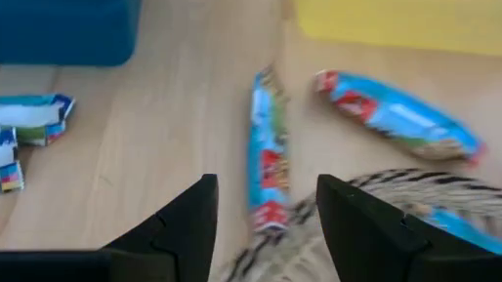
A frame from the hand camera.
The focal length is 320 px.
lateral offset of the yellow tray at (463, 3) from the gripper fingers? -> 185 mm to the right
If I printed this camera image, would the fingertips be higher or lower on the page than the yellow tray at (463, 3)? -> lower
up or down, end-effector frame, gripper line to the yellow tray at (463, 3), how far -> 65 mm up
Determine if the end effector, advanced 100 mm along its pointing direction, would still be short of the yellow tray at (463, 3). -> yes
